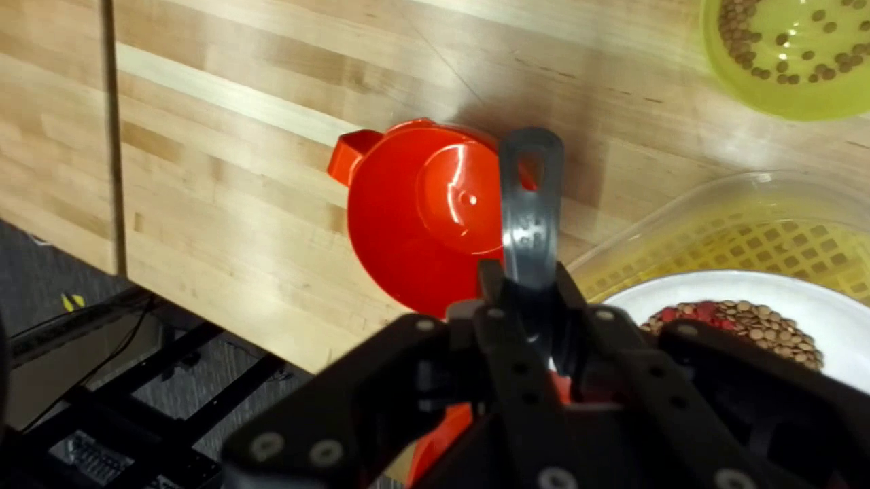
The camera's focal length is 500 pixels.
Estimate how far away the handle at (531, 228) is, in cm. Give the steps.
True size ≈ 5.0 cm
Edge pixels: (531, 128), (531, 288)
Size in the image = 288 - 128 = 160 px
Depth = focal length × true size / size in the image = 500 × 5.0 / 160 = 15.6 cm
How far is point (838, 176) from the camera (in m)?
0.305
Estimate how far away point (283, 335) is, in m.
0.532
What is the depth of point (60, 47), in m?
0.507
